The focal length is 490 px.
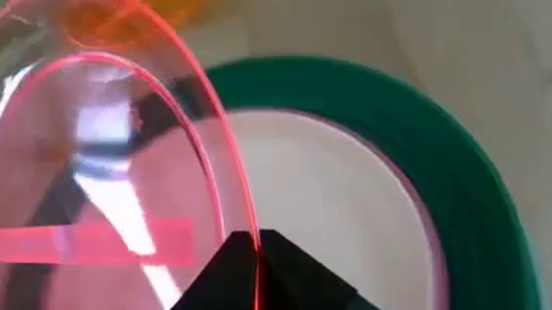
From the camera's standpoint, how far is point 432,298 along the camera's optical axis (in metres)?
0.206

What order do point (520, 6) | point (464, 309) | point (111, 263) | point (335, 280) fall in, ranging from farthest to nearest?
1. point (520, 6)
2. point (464, 309)
3. point (111, 263)
4. point (335, 280)

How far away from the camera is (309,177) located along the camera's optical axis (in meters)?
0.263

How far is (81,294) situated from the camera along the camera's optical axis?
5.35 inches

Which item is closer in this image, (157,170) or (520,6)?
(157,170)

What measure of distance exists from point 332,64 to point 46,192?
180mm

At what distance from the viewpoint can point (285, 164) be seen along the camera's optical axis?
0.269m

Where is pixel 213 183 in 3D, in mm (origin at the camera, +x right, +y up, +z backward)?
(-17, -8, -132)

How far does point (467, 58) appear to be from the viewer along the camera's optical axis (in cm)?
30.9

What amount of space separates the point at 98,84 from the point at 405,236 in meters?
0.149

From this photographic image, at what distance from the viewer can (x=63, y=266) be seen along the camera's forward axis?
0.139 m

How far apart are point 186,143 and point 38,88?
5.7 centimetres

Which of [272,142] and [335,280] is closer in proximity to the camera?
[335,280]

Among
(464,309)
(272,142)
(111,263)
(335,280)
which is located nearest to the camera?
(335,280)

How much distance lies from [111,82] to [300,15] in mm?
249

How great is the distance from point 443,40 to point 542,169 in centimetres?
10.2

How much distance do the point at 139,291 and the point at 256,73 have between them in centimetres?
18.5

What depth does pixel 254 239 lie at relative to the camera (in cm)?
10.0

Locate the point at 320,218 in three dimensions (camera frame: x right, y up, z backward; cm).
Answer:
(2.1, -3.2, -25.3)

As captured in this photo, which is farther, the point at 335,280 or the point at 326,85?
the point at 326,85

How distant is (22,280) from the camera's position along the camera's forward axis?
0.141 meters

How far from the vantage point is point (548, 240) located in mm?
242

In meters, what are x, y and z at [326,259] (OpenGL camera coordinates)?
(0.023, -0.050, -0.241)
